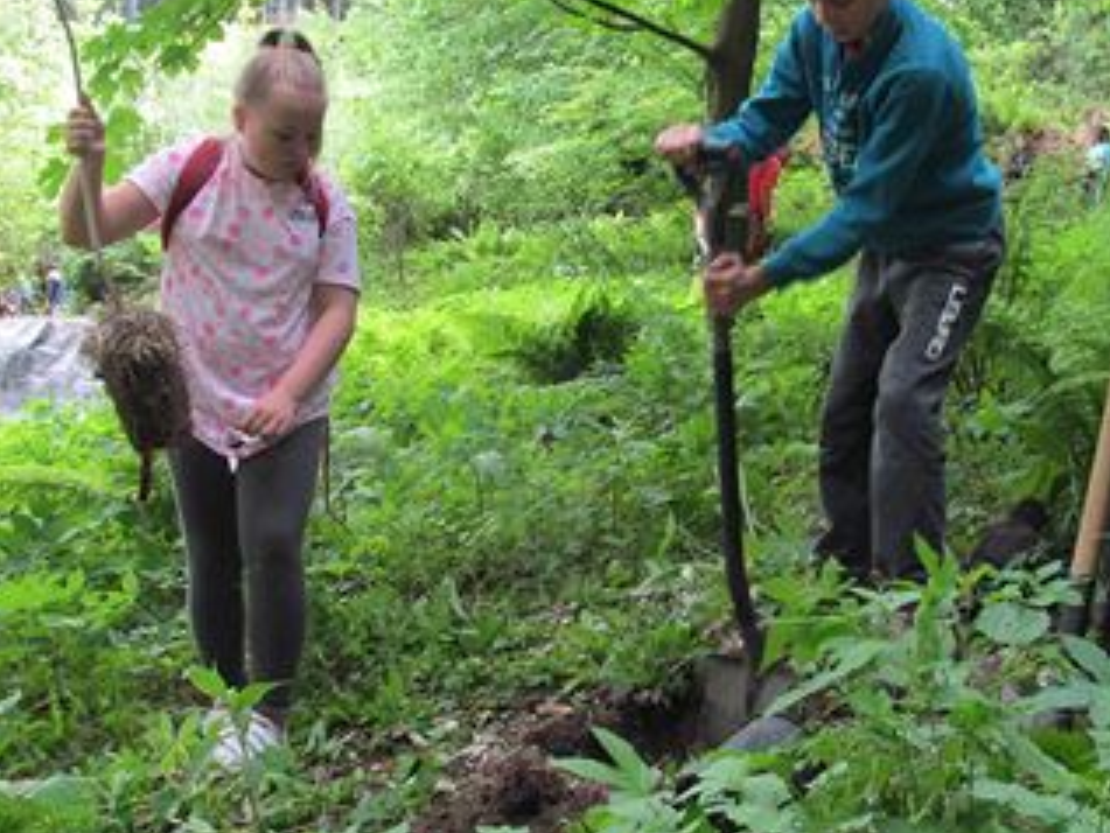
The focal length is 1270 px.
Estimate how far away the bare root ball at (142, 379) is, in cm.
323.2
